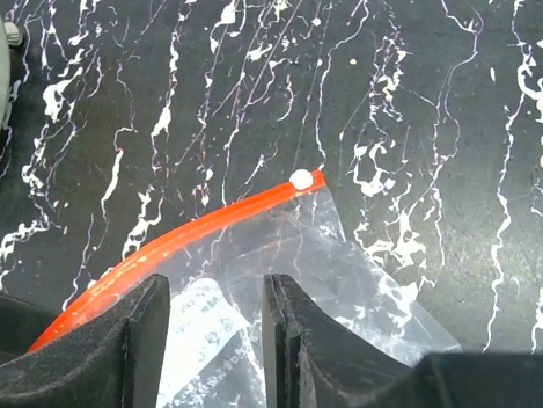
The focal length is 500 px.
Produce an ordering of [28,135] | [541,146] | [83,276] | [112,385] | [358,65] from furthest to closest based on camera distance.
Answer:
[28,135]
[83,276]
[358,65]
[541,146]
[112,385]

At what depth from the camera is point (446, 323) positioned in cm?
35.3

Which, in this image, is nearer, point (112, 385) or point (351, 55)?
point (112, 385)

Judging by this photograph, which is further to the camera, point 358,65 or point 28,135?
point 28,135

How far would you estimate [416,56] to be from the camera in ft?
1.299

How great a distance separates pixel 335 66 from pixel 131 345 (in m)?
0.351

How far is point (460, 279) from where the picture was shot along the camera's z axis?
356mm

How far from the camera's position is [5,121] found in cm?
49.4

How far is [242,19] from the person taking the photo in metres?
0.443

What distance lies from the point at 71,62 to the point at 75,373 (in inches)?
18.76

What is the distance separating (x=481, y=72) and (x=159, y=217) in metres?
0.276

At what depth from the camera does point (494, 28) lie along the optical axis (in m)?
0.384

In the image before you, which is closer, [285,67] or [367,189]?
[367,189]

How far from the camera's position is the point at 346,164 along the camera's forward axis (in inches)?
15.50

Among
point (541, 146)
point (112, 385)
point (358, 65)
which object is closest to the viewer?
point (112, 385)

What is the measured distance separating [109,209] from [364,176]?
0.223m

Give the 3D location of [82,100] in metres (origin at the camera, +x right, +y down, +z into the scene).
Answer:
(-0.180, -0.099, 0.472)

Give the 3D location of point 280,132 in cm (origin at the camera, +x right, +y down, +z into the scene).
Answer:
(0.7, -5.7, 41.3)

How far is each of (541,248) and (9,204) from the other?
45.5 cm

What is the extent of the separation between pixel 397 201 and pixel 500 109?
97 mm

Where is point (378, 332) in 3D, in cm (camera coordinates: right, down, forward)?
(7.6, 9.2, 36.3)

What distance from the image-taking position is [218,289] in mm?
400

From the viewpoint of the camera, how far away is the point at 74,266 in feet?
1.445
